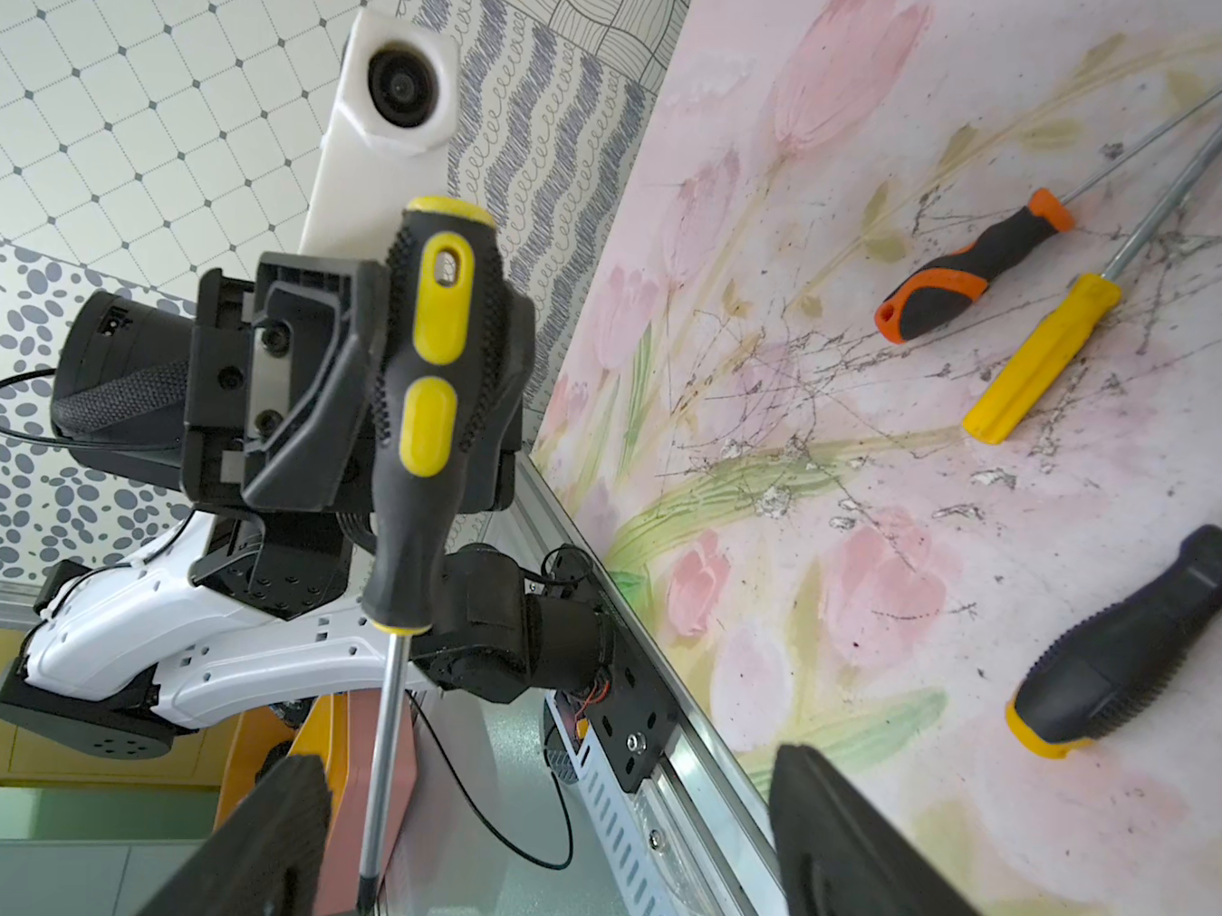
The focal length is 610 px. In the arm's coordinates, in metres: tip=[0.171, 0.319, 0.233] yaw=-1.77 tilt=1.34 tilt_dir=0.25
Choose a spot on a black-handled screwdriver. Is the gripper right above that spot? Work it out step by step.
Black-handled screwdriver: pixel (1130, 648)
Spot straight below the gripper: (1193, 843)
Offset right in the picture ~ 0.016 m, ignoring height (the point only appears left of the landing spot because of the viewpoint)
Offset up in the picture ~ 0.047 m
Picture right, in the arm's axes = (cos(yaw), sin(yaw)) = (cos(-1.77), sin(-1.77)) = (-0.198, -0.980)
Picture up, in the arm's axes = (-sin(yaw), cos(yaw)) = (0.980, -0.198)
Move = offset right * picture right + offset up * picture up = 0.016 * (-0.198, -0.980) + 0.047 * (0.980, -0.198) = (0.043, -0.025) m
Target = tip + move = (0.171, 0.319) + (0.043, -0.025) = (0.214, 0.294) m
Length of the move = sqrt(0.043**2 + (-0.025)**2) = 0.050 m
Lined up (within 0.02 m)? 0.050 >= 0.02, so no
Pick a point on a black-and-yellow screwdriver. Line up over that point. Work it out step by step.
Black-and-yellow screwdriver: pixel (424, 394)
Spot straight below the gripper: (1193, 843)
Offset right in the picture ~ 0.001 m
Offset up in the picture ~ 0.060 m
Picture right, in the arm's axes = (cos(yaw), sin(yaw)) = (cos(-1.77), sin(-1.77)) = (-0.198, -0.980)
Picture up, in the arm's axes = (-sin(yaw), cos(yaw)) = (0.980, -0.198)
Move = offset right * picture right + offset up * picture up = 0.001 * (-0.198, -0.980) + 0.060 * (0.980, -0.198) = (0.059, -0.013) m
Target = tip + move = (0.171, 0.319) + (0.059, -0.013) = (0.230, 0.306) m
Length of the move = sqrt(0.059**2 + (-0.013)**2) = 0.060 m
Lined up before the move (within 0.02 m)? 0.060 >= 0.02, so no
